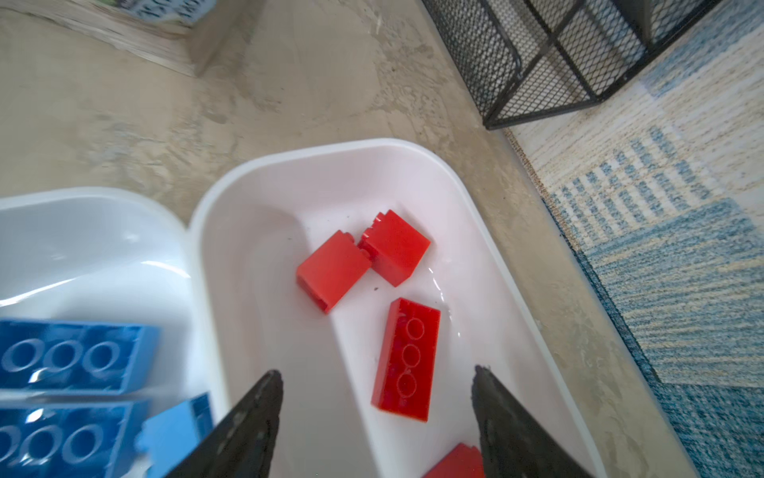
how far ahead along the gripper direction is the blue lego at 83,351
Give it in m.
0.040
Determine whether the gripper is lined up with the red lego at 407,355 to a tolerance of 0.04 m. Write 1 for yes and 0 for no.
0
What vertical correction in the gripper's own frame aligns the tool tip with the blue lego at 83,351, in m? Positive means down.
0.026
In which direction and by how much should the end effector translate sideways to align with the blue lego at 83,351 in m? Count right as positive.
-0.152
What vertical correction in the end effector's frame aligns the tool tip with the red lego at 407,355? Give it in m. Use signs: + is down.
0.057
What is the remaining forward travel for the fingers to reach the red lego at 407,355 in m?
0.061
